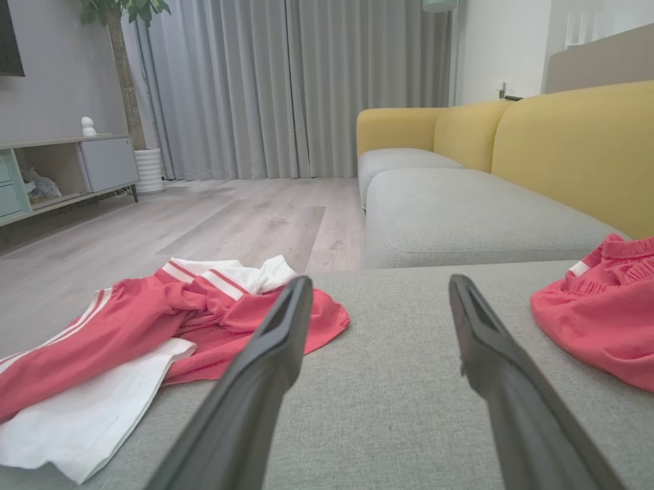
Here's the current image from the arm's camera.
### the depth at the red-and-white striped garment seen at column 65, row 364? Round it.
roughly 0.3 m

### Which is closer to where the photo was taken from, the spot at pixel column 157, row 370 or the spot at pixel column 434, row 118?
the spot at pixel column 157, row 370

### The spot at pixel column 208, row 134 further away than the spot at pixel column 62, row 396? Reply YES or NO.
YES

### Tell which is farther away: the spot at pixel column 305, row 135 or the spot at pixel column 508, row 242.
the spot at pixel column 305, row 135

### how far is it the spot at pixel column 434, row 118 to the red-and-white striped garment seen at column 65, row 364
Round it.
roughly 2.8 m

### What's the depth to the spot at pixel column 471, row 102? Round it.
roughly 2.7 m

